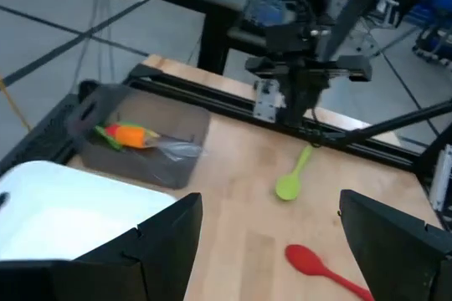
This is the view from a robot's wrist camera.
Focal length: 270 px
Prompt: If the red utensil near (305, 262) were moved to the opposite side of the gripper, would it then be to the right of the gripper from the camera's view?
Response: no

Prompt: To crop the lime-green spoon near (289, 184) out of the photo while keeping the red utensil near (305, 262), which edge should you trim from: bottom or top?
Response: top

